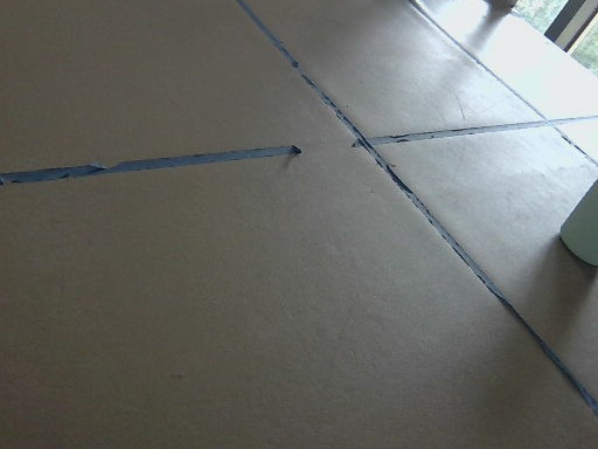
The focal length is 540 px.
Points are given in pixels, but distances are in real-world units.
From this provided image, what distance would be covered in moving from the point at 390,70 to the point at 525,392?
452 mm

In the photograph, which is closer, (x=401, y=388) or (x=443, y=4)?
(x=401, y=388)

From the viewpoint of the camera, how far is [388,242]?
454 millimetres

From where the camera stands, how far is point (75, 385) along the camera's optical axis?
0.273m

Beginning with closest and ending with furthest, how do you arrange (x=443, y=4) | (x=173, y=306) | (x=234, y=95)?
(x=173, y=306) → (x=234, y=95) → (x=443, y=4)

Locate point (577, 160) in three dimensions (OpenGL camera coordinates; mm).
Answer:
(383, 88, -745)

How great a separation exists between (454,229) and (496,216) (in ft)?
0.246

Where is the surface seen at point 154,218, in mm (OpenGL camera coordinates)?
(-99, 4, -372)

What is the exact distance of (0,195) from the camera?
33.5cm

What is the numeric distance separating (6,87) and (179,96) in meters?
0.138

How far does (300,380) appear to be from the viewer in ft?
1.072

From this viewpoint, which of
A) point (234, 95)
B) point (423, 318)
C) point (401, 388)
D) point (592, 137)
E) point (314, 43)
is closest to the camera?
point (401, 388)

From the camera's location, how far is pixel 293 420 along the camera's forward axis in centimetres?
30.7

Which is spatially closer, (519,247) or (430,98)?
(519,247)

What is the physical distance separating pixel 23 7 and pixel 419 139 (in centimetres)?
41.3

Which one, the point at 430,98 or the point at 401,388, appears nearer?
the point at 401,388

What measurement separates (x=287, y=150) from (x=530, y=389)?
0.906ft

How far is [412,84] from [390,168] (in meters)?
0.216

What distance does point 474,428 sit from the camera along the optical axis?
353 millimetres

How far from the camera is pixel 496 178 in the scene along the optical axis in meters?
0.613

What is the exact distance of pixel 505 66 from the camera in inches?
35.97

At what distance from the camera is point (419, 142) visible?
601 mm

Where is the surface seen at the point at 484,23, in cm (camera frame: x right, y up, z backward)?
(36.2, 39.2, -105.4)
